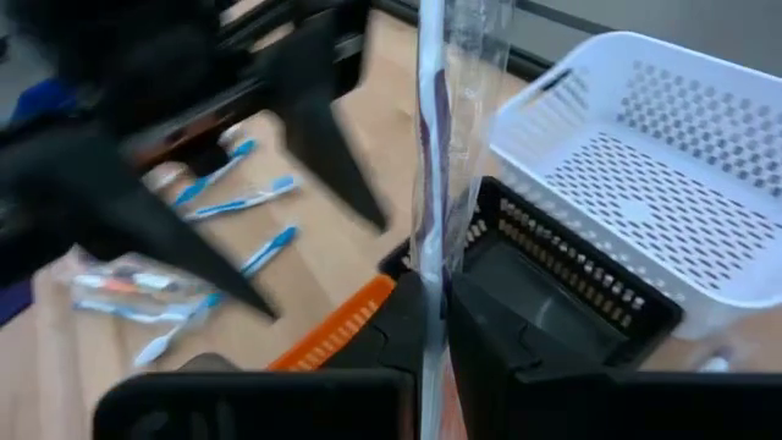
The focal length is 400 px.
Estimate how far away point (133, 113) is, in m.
0.135
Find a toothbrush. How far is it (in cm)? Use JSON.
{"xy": [270, 249], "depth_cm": 38.9}
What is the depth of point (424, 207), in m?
0.091
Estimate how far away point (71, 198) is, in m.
0.111
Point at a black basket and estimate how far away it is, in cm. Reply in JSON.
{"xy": [533, 264], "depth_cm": 30.3}
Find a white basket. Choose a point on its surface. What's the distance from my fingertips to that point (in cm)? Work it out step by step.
Where the fingertips would meet: at (430, 288), depth ≈ 10.9 cm
White basket: at (637, 148), depth ≈ 33.2 cm
Ahead = object depth − fingertip depth = 33.2 − 10.9 = 22.3 cm
Right of the fingertips ≈ 19.7 cm
Down from the fingertips ≈ -8.0 cm
Straight-line distance = √(ahead² + right² + down²) = √(22.3² + 19.7² + (-8.0)²) = 30.8 cm
